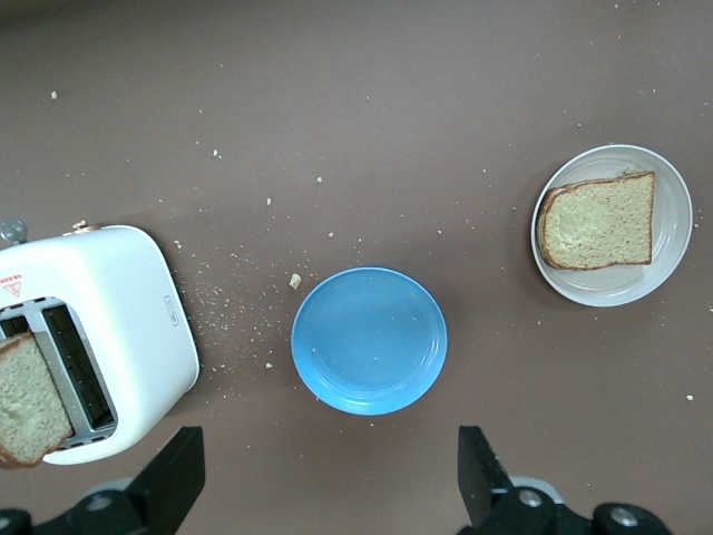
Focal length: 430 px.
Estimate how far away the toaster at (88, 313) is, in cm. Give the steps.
Real size ~ 21.4 cm
Edge pixels: (60, 236), (135, 443)
Size in pixels = sqrt((135 - 60)**2 + (443 - 236)**2) = 220 px
Distance = focal length * real size / size in pixels = 430 * 21.4 / 220 = 41.8 cm
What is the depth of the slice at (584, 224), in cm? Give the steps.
Real size ~ 14.0 cm
Edge pixels: (537, 229), (651, 217)
Size in pixels = sqrt((651 - 537)**2 + (229 - 217)**2) = 115 px
Distance = focal length * real size / size in pixels = 430 * 14.0 / 115 = 52.3 cm
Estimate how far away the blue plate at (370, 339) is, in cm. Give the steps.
Real size ~ 19.7 cm
Edge pixels: (292, 341), (446, 341)
Size in pixels = 446 - 292 = 154 px
Distance = focal length * real size / size in pixels = 430 * 19.7 / 154 = 55.0 cm
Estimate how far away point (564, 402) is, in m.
0.589
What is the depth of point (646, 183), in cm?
51.2
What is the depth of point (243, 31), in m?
0.501
